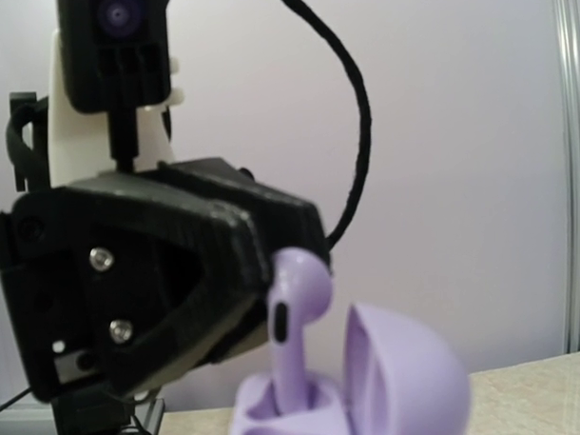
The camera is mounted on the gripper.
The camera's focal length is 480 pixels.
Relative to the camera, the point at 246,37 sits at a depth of 69 centimetres.
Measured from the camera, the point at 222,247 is 9 centimetres away.
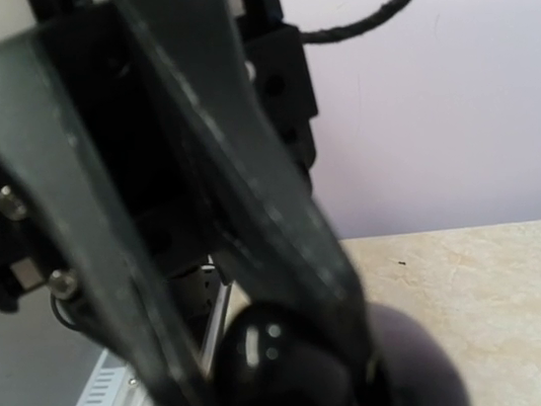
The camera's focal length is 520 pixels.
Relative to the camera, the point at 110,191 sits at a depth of 7 centimetres.
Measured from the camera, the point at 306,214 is 6 centimetres away.
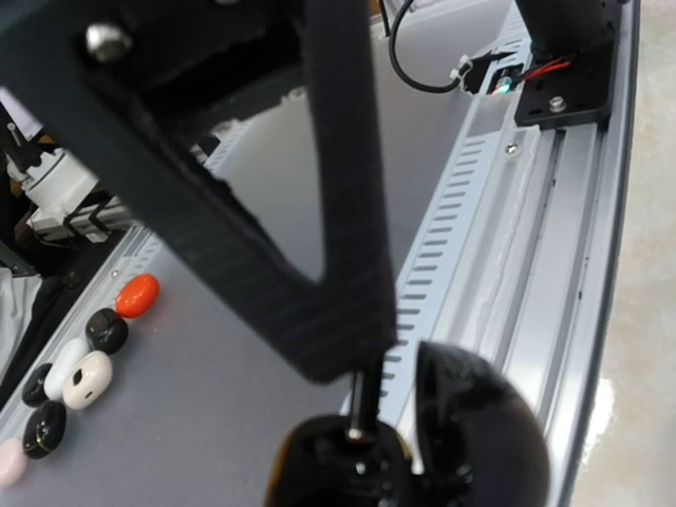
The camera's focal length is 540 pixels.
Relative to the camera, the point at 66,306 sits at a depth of 69 centimetres.
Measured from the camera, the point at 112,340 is 47 centimetres away.
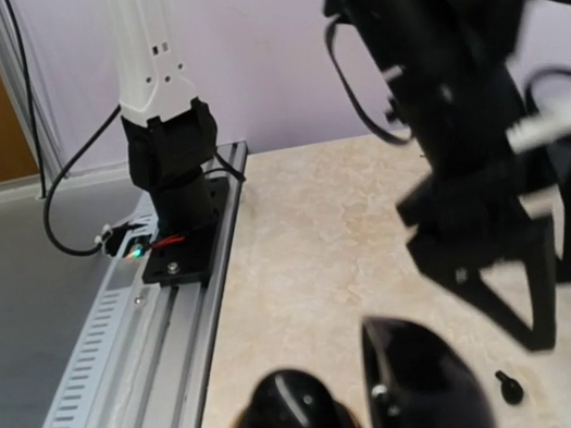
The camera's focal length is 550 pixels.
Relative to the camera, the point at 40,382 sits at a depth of 44 centimetres.
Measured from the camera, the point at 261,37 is 72 centimetres away.
